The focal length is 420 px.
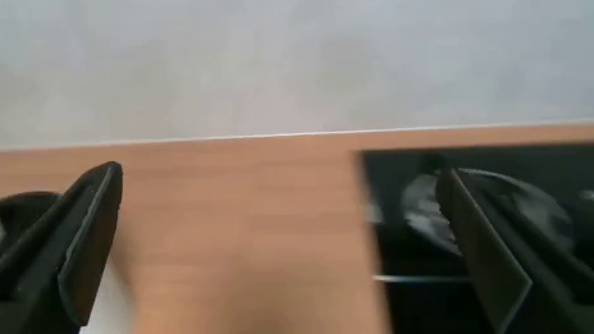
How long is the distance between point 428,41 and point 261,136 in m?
0.36

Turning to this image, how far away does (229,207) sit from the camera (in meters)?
0.70

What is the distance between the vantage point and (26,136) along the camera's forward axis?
0.90 metres

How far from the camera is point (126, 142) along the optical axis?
2.963 ft

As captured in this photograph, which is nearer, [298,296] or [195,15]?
[298,296]

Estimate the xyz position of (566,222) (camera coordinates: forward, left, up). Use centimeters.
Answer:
(63.6, -38.5, -8.0)

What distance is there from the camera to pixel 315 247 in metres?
0.62

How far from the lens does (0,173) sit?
2.793ft

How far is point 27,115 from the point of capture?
34.06 inches

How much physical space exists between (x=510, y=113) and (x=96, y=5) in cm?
79.6

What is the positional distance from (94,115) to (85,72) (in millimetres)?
101

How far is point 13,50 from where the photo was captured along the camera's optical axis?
775mm

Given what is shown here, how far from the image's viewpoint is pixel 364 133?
0.87 m

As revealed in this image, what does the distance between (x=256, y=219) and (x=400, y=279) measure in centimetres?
24.0

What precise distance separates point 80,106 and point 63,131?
0.09 metres

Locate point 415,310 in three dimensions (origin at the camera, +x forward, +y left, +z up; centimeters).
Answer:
(52.7, -14.6, -17.9)

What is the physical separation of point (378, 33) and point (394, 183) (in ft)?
0.86

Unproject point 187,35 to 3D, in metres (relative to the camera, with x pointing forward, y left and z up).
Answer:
(0.754, 0.200, 0.240)

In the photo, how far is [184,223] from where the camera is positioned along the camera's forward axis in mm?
678

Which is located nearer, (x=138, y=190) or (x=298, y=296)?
(x=298, y=296)

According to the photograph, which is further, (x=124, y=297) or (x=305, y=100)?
(x=305, y=100)
